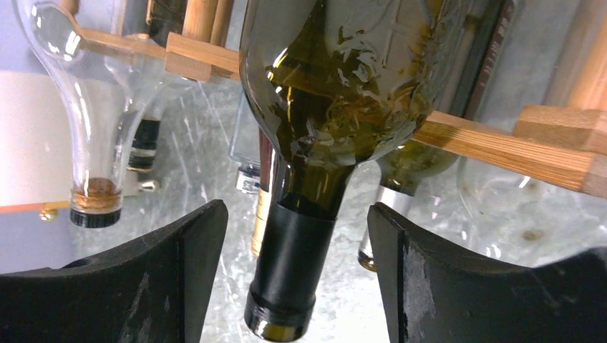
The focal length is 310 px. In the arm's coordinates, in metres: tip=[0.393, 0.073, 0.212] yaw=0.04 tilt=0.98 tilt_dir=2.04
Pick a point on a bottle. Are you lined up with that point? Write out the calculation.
Bottle: at (342, 78)
Going straight down, the gripper lands at: (297, 208)
Gap right in the image: about 0.044 m
Gap up in the image: about 0.046 m
Image right, in the arm's axes = (cos(yaw), sin(yaw)) = (cos(0.04), sin(0.04)) = (0.999, 0.040)
Image up, in the arm's axes = (-sin(yaw), cos(yaw)) = (-0.040, 0.999)
Move = gap right * image right + gap up * image up = 0.044 * (0.999, 0.040) + 0.046 * (-0.040, 0.999) = (0.042, 0.048) m
Goal = tip + move = (0.393, 0.073) + (0.042, 0.048) = (0.435, 0.121) m
Length of the move = sqrt(0.042^2 + 0.048^2) = 0.064 m
Lined up (within 0.02 m)? 0.064 >= 0.02, so no
